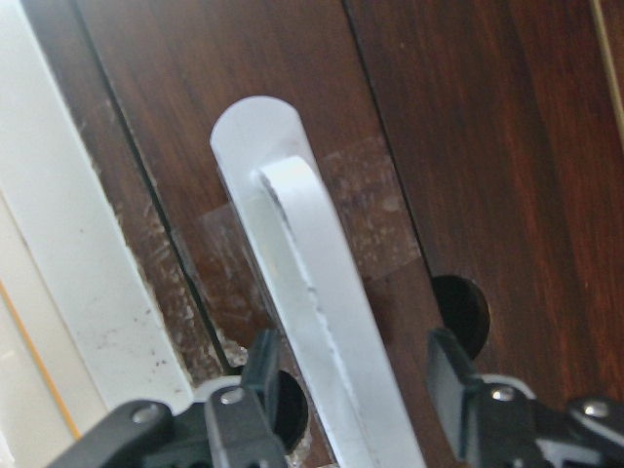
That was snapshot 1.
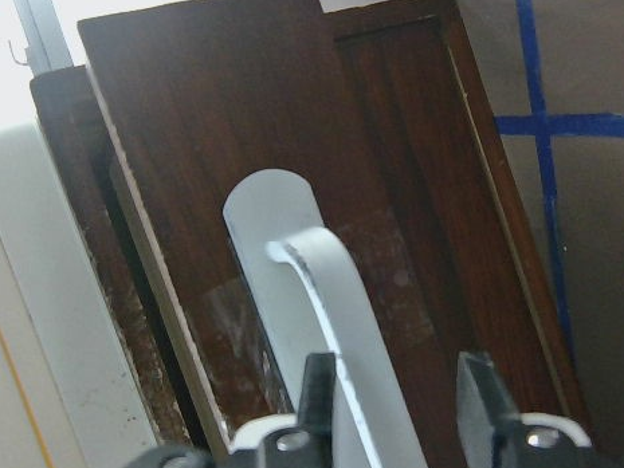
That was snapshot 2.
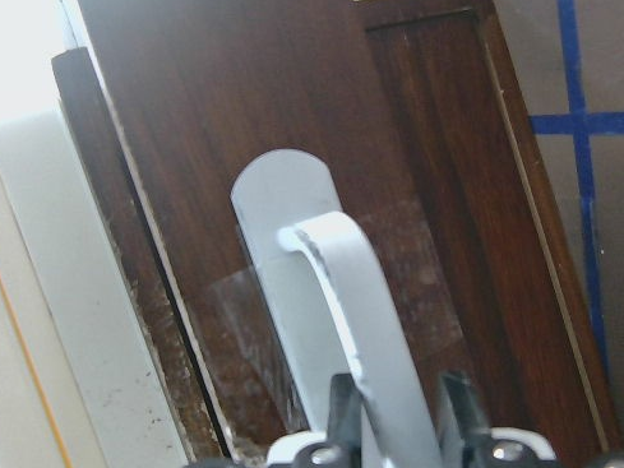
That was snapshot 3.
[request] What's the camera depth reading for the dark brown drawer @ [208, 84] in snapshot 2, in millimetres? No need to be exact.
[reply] 204 millimetres.
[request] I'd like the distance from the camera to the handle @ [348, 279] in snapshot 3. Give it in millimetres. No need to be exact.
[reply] 137 millimetres.
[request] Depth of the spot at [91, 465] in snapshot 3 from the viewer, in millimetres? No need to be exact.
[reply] 236 millimetres.
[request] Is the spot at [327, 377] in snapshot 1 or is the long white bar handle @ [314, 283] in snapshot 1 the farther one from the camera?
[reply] The spot at [327, 377] in snapshot 1.
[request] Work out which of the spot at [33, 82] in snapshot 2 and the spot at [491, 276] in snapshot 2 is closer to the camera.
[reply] The spot at [33, 82] in snapshot 2.
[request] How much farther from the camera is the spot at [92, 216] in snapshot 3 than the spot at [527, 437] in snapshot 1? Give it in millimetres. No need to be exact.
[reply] 157 millimetres.
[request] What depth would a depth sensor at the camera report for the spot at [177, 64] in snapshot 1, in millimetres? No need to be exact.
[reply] 140 millimetres.
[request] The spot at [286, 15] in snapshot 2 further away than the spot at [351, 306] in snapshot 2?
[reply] Yes.
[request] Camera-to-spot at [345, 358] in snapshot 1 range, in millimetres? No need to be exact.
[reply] 126 millimetres.
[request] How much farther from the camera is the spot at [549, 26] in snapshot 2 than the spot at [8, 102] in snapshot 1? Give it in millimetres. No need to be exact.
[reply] 129 millimetres.
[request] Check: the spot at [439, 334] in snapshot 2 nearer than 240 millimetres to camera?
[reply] No.
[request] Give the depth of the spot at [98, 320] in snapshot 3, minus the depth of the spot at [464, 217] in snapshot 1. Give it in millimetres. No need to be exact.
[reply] 67 millimetres.
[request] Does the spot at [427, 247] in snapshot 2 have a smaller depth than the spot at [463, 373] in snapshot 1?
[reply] No.
